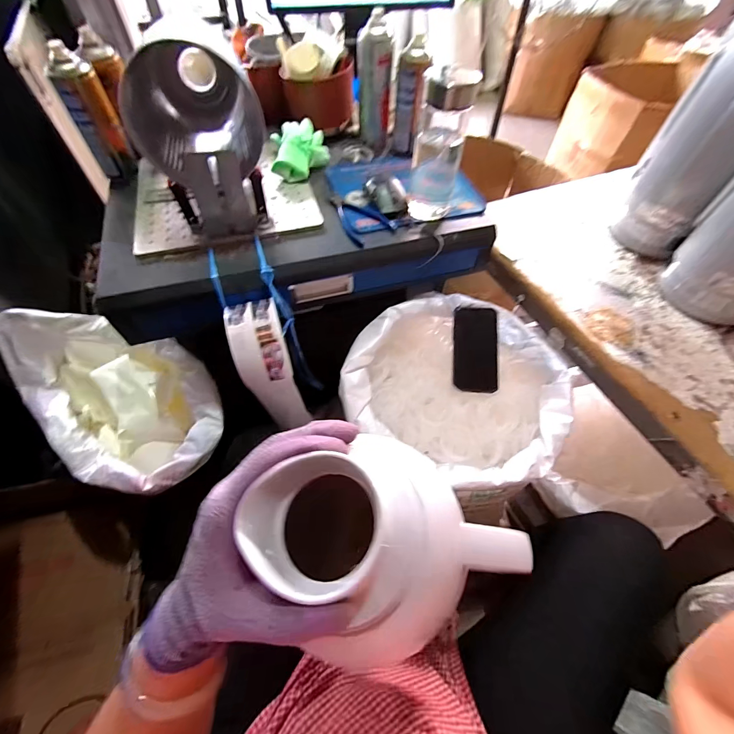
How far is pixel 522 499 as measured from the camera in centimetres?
92.1

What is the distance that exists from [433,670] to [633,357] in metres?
0.530

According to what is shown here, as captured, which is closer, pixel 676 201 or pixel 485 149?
pixel 676 201

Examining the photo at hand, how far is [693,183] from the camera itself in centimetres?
56.0

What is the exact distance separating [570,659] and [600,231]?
760 mm

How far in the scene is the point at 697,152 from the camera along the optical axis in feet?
1.772

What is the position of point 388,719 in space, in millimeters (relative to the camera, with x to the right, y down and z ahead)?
(22, 369, 364)

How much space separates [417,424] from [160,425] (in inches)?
19.87

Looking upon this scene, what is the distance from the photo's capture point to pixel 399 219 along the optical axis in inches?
23.76

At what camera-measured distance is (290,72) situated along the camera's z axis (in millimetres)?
653

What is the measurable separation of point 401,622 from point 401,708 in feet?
0.941

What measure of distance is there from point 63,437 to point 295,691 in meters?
0.546

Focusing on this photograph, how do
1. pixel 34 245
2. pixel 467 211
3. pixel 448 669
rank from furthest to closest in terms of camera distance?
pixel 34 245 → pixel 467 211 → pixel 448 669

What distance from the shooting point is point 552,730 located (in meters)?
0.442

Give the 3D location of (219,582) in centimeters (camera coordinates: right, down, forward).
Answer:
(-8.2, 12.0, 19.4)

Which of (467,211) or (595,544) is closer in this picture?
(595,544)

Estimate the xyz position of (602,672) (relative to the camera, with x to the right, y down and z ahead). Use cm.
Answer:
(29.5, 38.2, 43.4)

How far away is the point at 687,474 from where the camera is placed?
0.473 m

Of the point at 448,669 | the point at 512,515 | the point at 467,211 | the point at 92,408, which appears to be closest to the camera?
the point at 448,669

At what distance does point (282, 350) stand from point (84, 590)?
789mm

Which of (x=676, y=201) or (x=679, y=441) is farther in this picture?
(x=676, y=201)

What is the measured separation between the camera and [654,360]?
53.6 centimetres

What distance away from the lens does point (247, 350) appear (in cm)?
48.8
